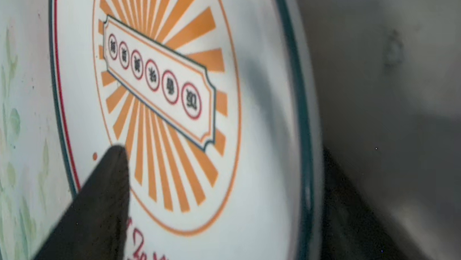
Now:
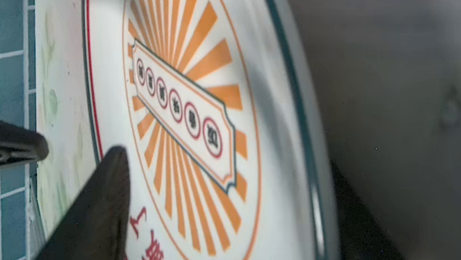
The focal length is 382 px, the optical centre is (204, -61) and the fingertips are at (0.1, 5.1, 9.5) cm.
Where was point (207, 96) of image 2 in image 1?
[188, 63]
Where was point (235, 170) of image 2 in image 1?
[214, 127]
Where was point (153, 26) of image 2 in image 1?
[130, 1]
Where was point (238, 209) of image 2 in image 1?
[215, 164]
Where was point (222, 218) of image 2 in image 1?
[197, 174]
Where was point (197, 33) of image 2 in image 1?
[179, 4]
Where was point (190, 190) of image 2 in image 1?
[164, 153]
